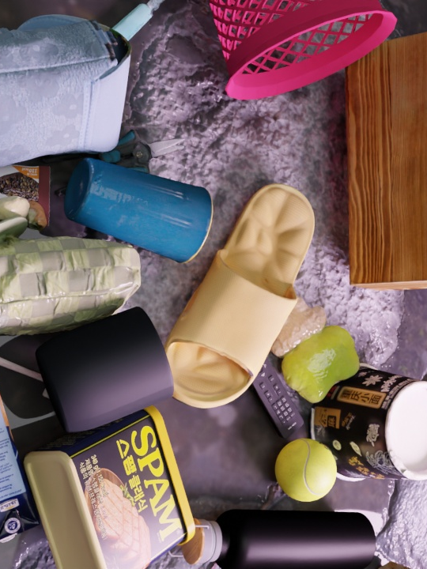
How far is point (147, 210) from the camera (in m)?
0.64
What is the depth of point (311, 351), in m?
0.78
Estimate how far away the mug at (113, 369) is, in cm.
63.3
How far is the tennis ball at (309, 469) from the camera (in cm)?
77.2
